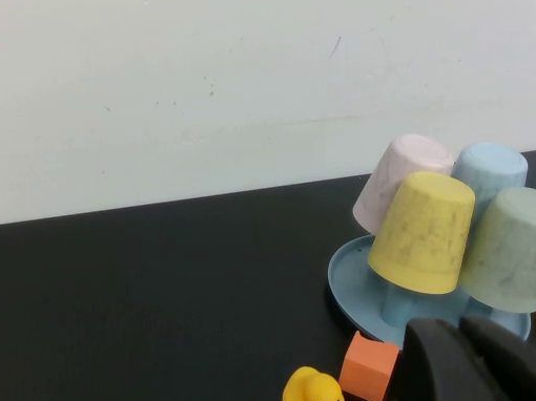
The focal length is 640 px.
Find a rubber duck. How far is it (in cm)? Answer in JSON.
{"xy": [312, 398], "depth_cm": 46.7}
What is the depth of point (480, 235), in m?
0.542
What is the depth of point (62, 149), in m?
0.648
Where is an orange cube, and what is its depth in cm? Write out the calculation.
Pixel: (369, 362)
Edge pixels: (357, 396), (376, 341)
Size in the image = √((376 - 357)² + (396 - 341)²) = 58 px
Real size ≈ 4.5 cm
Distance from the camera = focal length × real size / size in the image = 640 × 4.5 / 58 = 49.7 cm
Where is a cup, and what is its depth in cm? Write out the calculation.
Pixel: (409, 154)
Edge pixels: (353, 213), (438, 143)
Size in the image = √((438 - 353)² + (213 - 143)²) = 110 px
Real size ≈ 10.2 cm
Distance from the camera = focal length × real size / size in the image = 640 × 10.2 / 110 = 59.3 cm
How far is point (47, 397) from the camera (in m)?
0.474
